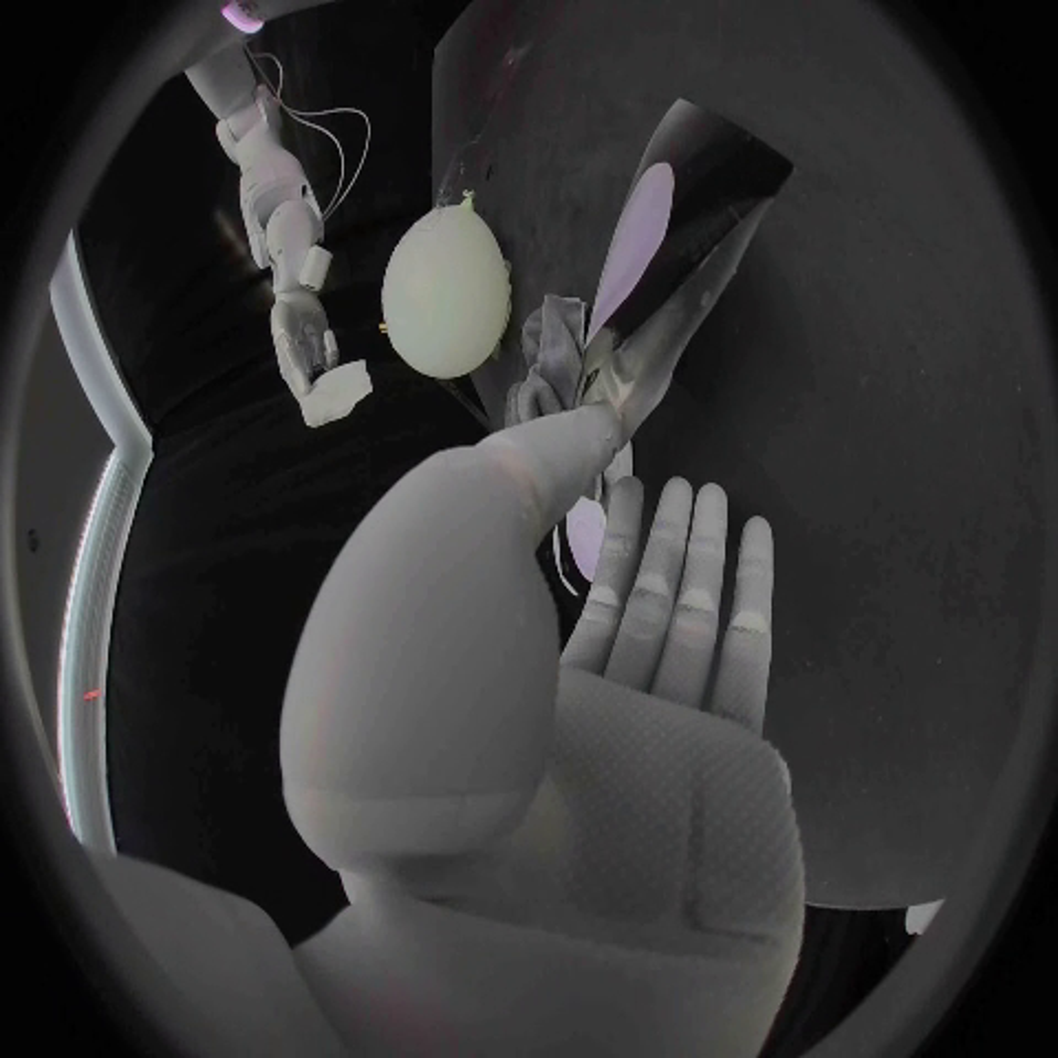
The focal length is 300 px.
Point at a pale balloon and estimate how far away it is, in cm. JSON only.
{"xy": [448, 298], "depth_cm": 29.0}
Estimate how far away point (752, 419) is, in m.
0.132
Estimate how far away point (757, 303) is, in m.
0.109
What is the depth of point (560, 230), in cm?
21.2
